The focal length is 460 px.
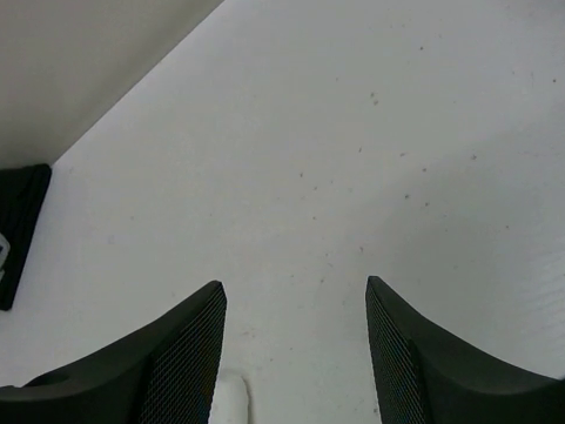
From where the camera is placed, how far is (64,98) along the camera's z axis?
0.647 m

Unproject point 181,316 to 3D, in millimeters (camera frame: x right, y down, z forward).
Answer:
(-25, 26, 114)

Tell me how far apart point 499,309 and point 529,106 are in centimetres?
11.3

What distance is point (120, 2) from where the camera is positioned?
1.750ft

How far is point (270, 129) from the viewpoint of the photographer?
15.42 inches

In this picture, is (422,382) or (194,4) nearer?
(422,382)

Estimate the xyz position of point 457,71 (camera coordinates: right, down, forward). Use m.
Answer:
(0.110, -0.088, 0.286)

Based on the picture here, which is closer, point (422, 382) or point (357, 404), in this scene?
point (422, 382)

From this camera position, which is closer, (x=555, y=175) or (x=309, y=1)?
(x=555, y=175)

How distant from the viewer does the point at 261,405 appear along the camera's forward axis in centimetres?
30.7

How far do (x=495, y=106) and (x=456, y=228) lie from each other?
2.95 inches

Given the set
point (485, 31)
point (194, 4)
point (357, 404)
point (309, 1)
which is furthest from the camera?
point (194, 4)

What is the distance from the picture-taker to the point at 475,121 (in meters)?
0.267

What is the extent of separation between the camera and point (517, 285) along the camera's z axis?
22.2 cm

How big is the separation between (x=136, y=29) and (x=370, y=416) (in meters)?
0.507

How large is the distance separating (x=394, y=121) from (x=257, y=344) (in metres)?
0.181

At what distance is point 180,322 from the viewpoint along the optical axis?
0.108 metres

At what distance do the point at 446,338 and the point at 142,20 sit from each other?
0.562 m

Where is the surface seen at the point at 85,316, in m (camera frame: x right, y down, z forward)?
(-0.213, 0.113, 0.507)

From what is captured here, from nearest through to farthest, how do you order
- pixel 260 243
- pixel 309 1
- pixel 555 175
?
pixel 555 175
pixel 260 243
pixel 309 1

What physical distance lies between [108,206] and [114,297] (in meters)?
0.122

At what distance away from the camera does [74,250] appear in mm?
575

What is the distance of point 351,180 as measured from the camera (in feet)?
1.037
